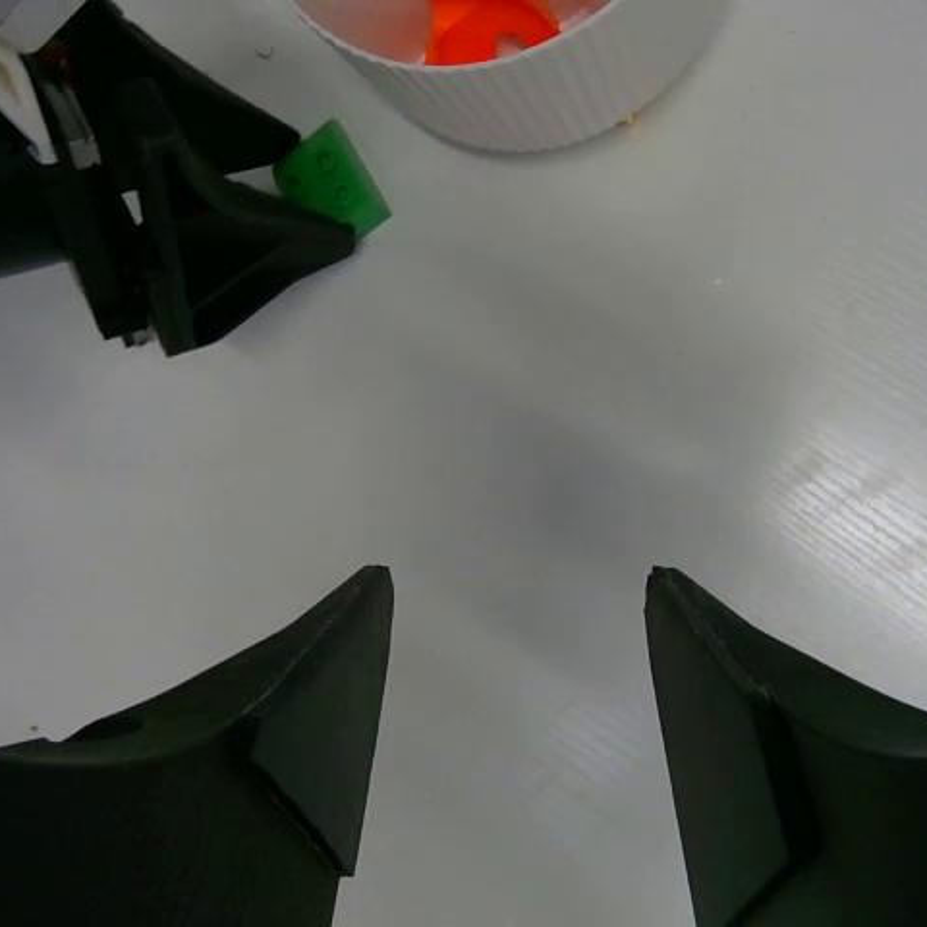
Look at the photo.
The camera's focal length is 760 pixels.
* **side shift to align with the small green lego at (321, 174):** Left: 8.2 cm.
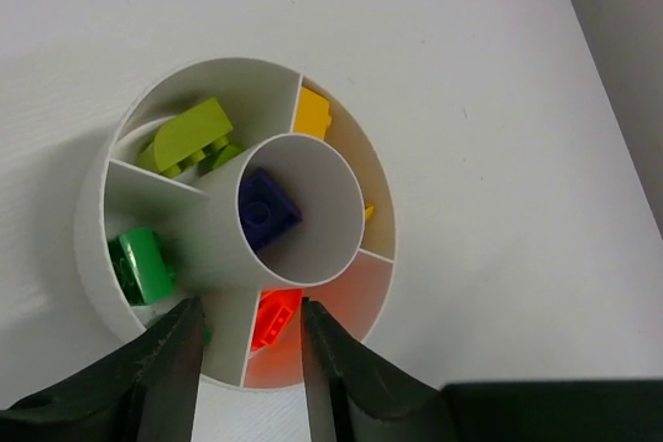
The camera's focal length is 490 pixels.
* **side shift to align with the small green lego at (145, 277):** Left: 4.7 cm.
